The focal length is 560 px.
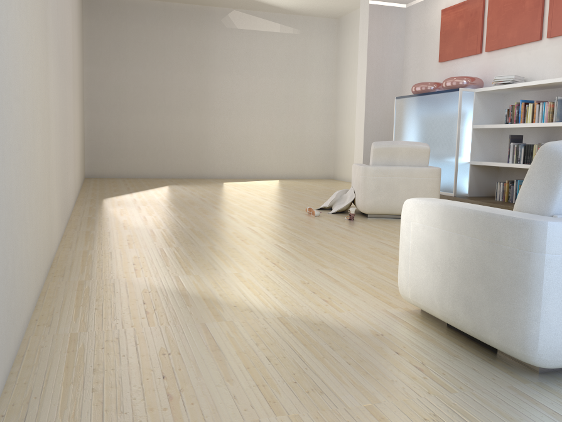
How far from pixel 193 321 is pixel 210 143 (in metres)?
9.63

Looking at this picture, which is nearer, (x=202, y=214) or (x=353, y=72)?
(x=202, y=214)

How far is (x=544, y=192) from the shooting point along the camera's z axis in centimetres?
201

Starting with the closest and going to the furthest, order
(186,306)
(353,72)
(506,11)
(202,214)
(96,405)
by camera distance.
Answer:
(96,405) → (186,306) → (202,214) → (506,11) → (353,72)

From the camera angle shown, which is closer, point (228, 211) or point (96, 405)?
point (96, 405)

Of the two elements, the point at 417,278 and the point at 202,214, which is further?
the point at 202,214

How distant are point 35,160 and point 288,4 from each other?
9460 millimetres

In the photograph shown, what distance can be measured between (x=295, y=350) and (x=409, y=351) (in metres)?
0.45

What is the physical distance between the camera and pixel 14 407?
65.8 inches

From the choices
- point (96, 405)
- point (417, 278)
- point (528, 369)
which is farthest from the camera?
point (417, 278)

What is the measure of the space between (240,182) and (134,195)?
11.3 ft

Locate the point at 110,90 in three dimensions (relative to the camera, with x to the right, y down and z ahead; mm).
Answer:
(-3423, -2405, 11131)

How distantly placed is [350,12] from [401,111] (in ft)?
13.9

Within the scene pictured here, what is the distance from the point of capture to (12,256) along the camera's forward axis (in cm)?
199

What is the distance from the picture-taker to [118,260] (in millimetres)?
3707

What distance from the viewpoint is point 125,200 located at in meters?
7.34

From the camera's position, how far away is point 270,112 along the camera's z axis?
40.0 feet

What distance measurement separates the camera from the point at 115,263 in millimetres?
3630

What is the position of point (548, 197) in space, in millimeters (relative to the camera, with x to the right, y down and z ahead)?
(955, -47, 1987)

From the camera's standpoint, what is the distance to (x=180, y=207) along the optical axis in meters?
6.67

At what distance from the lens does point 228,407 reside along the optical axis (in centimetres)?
171

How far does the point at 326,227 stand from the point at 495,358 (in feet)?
10.9

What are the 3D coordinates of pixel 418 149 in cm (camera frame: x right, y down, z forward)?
(150, -67, 607)
